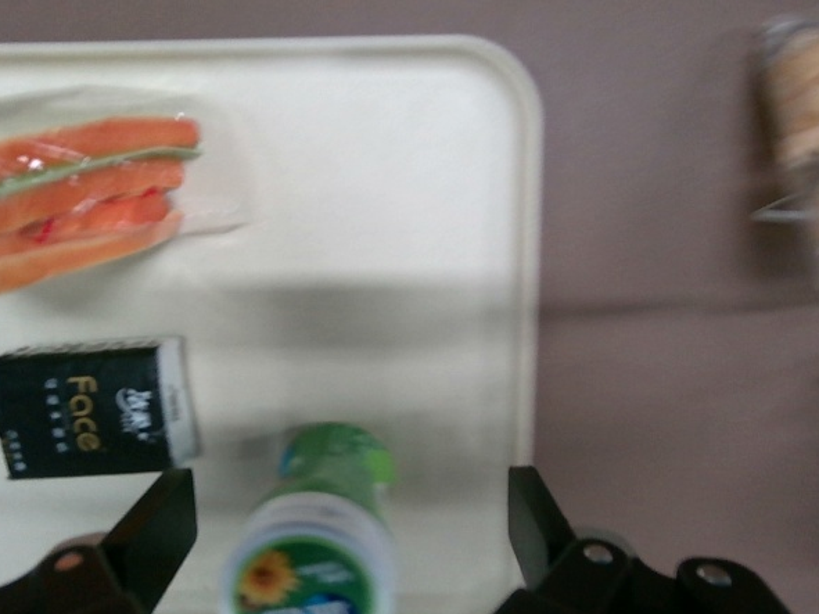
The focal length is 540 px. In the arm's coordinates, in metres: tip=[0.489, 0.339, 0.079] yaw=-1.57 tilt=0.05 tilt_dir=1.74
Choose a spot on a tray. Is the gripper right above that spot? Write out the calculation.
Tray: at (358, 164)
Spot straight below the gripper: (377, 383)
Offset right in the image ~ -0.006 m
Offset up in the image ~ 0.095 m
Image right, in the arm's axes = (cos(yaw), sin(yaw)) = (cos(-1.57), sin(-1.57)) = (0.001, -1.000)
Image up, in the arm's axes = (-sin(yaw), cos(yaw)) = (1.000, 0.001)
Move = offset right * image right + offset up * image up = -0.006 * (0.001, -1.000) + 0.095 * (1.000, 0.001) = (0.095, 0.006) m
Target = tip + move = (0.489, 0.339) + (0.095, 0.006) = (0.584, 0.345) m
Distance to move = sqrt(0.095**2 + 0.006**2) = 0.095 m
Lined up (within 0.02 m)? 0.095 >= 0.02, so no
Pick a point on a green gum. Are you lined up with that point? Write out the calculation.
Green gum: at (316, 545)
Spot straight below the gripper: (377, 383)
Offset right in the image ~ -0.013 m
Offset up in the image ~ -0.024 m
Image right, in the arm's axes = (cos(yaw), sin(yaw)) = (cos(-1.57), sin(-1.57)) = (0.001, -1.000)
Image up, in the arm's axes = (-sin(yaw), cos(yaw)) = (1.000, 0.001)
Move = offset right * image right + offset up * image up = -0.013 * (0.001, -1.000) + (-0.024) * (1.000, 0.001) = (-0.024, 0.013) m
Target = tip + move = (0.489, 0.339) + (-0.024, 0.013) = (0.465, 0.352) m
Distance to move = sqrt((-0.024)**2 + 0.013**2) = 0.027 m
Lined up (within 0.02 m)? 0.027 >= 0.02, so no
